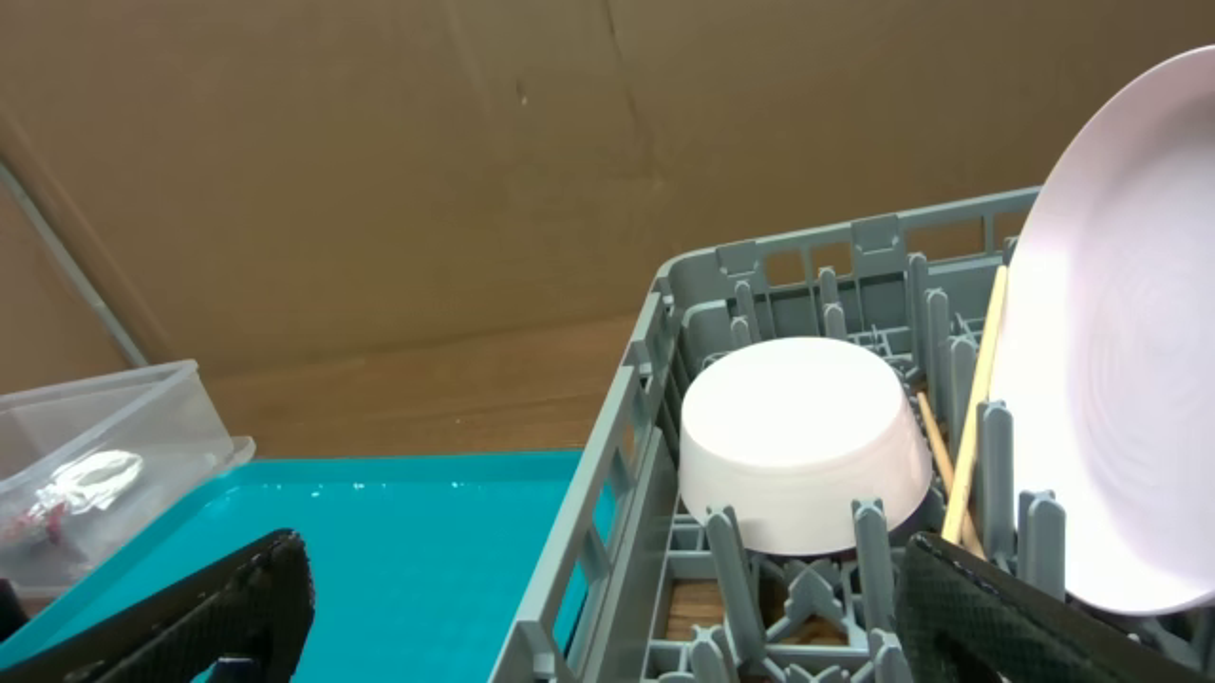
<question>To slip past the bowl located at (807,446) without contact, should the gripper travel along the left or right part of the frame?</question>
<answer>left</answer>
<question>Which way should the bowl located at (807,446) be pushed to move it toward the nearest side edge of the photo, right or left?</question>
<answer>right</answer>
